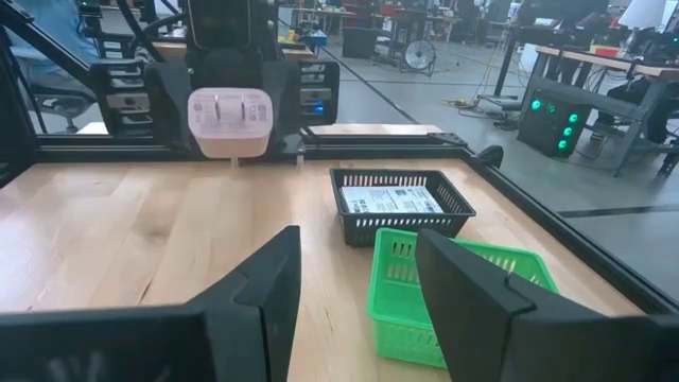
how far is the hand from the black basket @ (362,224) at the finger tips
10.5 inches.
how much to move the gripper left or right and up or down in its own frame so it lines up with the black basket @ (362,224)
0.6 inches right and 4.4 inches down.
